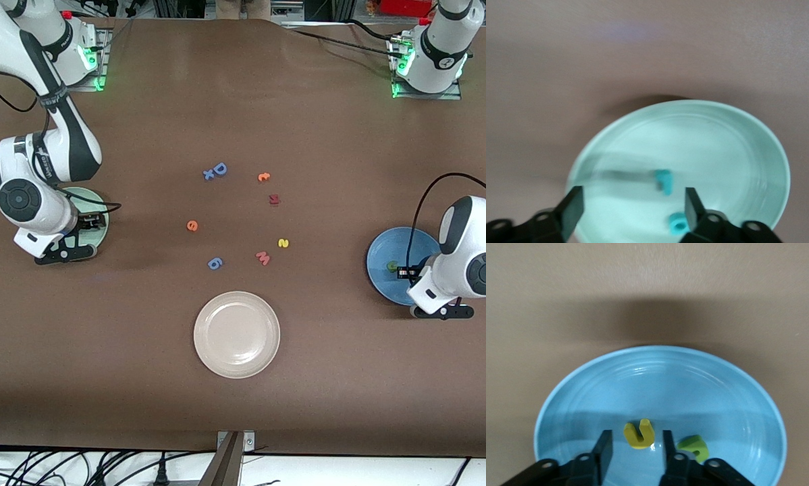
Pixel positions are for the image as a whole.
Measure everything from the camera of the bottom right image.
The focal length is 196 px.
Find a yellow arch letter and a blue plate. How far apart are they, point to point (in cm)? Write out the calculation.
Yellow arch letter: at (638, 434), depth ≈ 17.1 cm
Blue plate: at (662, 380), depth ≈ 15.1 cm
Gap across the image ≈ 5.2 cm
Depth gap = 17.1 − 15.1 = 2.0 cm
Distance = √(gap across the image² + depth gap²) = √(5.2² + 2.0²) = 5.6 cm
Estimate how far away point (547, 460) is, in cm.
10.9
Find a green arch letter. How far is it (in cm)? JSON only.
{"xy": [697, 447], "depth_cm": 16.7}
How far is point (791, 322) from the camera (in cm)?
14.1
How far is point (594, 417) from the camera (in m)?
0.165
